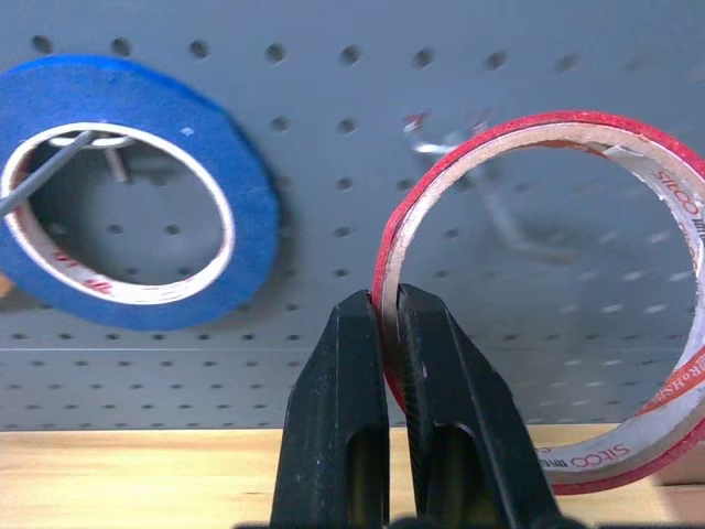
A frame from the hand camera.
Report the depth value at the small metal hook at x=434, y=148. Use millimetres. Answer in a sentence.
Answer:
I'd say 160 millimetres.
Report the depth value at pixel x=424, y=200. Use millimetres. Answer in a sentence.
Answer:
I'd say 86 millimetres.
Report the depth value at pixel x=61, y=41. Use millimetres. Answer in a sentence.
Answer:
I'd say 132 millimetres.
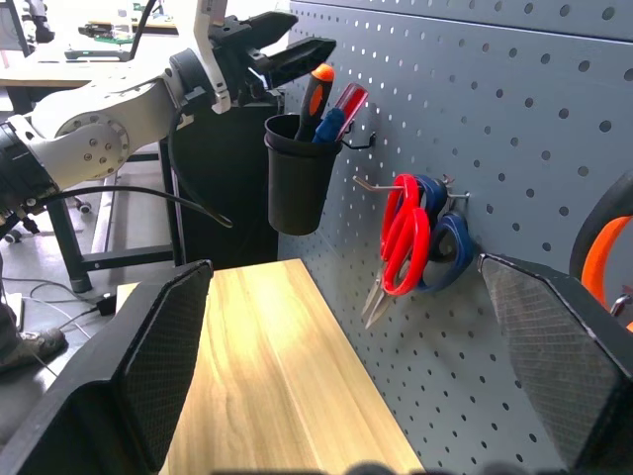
Report the depth value at the black cup at x=298, y=182. Use millimetres. Answer in a sentence.
Answer:
I'd say 403 millimetres.
Report the depth value at the screwdriver at x=318, y=93. Use millimetres. Answer in a sentence.
Answer:
I'd say 365 millimetres.
Report the depth value at pixel x=388, y=296. Use millimetres. Answer in a sentence.
Answer:
I'd say 381 millimetres.
